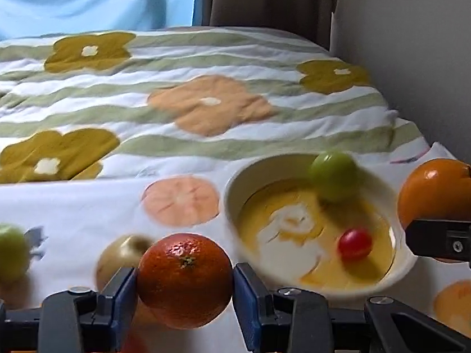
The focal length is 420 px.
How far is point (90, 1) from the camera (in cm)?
148.6
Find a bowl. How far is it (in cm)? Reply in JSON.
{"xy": [238, 195], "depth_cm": 41.0}
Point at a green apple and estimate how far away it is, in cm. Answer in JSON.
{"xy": [334, 175], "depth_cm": 40.4}
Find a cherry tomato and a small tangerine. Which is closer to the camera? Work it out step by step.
Cherry tomato: at (353, 244), depth ≈ 35.2 cm
Small tangerine: at (185, 279), depth ≈ 13.2 cm
Depths: 13.2 < 35.2
Closer: small tangerine
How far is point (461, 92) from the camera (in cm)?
88.7
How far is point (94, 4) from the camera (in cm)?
149.9
